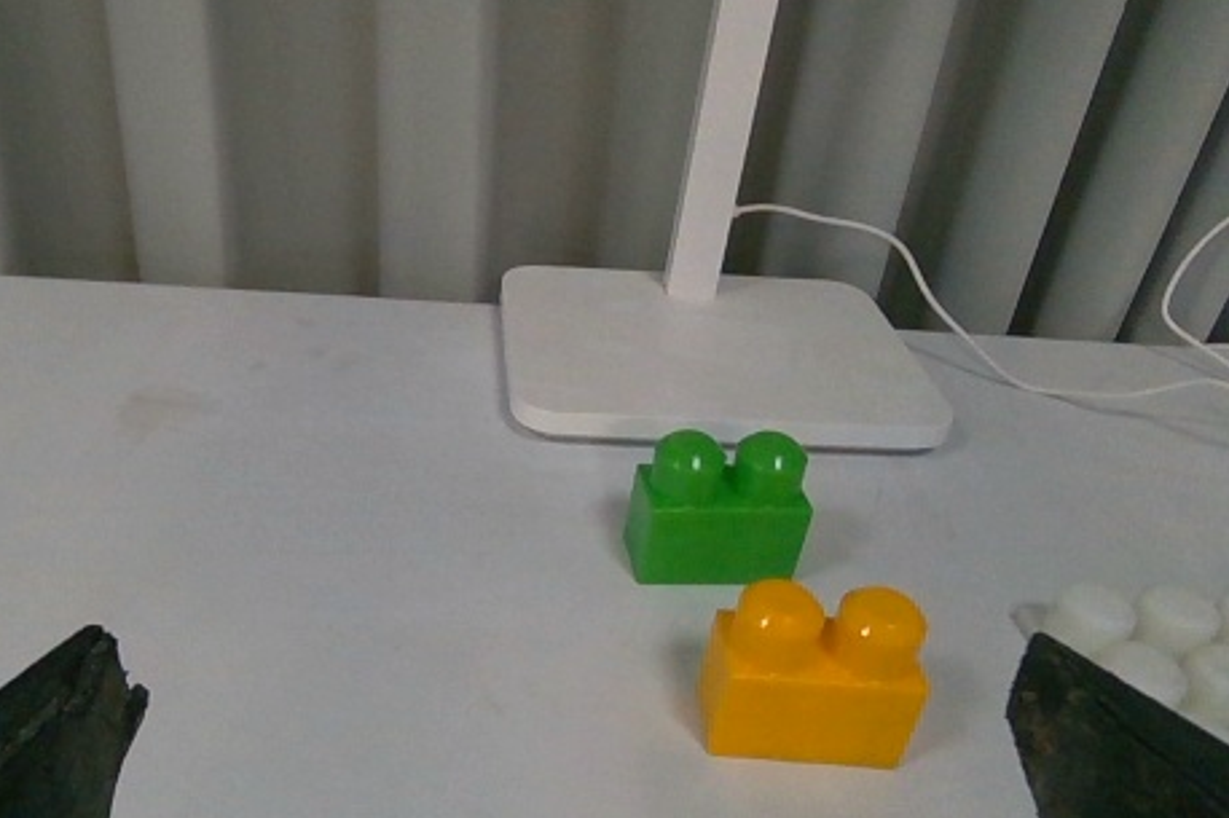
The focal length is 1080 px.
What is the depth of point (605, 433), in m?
0.505
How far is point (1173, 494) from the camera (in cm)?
50.3
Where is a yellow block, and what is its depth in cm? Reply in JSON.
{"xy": [795, 687], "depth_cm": 33.2}
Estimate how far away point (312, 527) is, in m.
0.451
